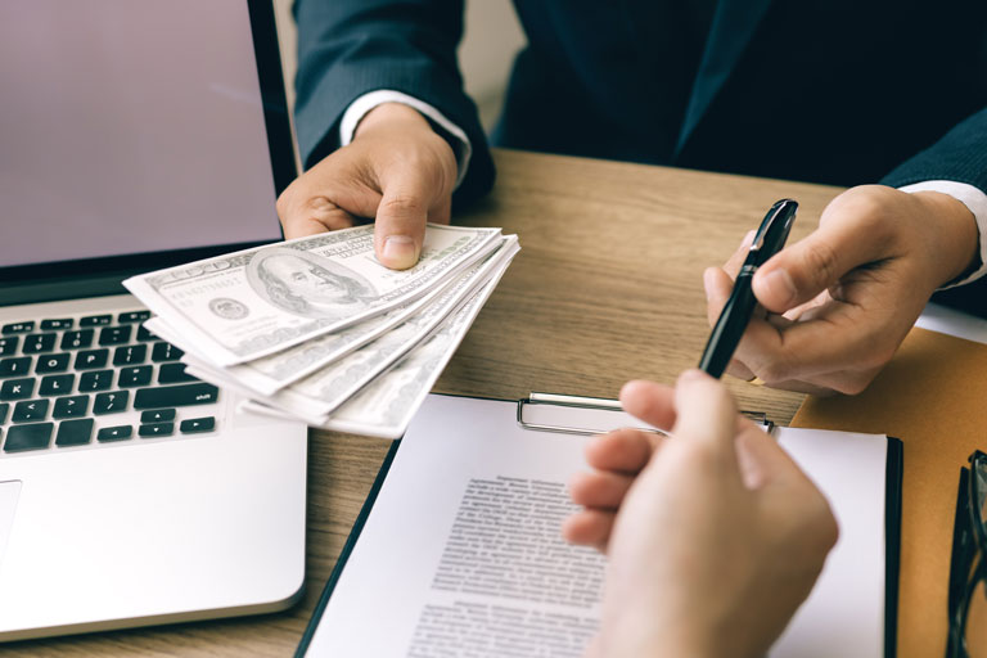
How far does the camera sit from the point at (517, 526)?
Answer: 0.43 m.
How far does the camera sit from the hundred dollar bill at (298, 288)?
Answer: 0.49 m.
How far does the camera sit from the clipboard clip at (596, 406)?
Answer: 0.48 m.
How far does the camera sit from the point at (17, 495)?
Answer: 0.46 m.
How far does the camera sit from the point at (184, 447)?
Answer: 0.47 m.
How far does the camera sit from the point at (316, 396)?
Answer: 0.43 m.
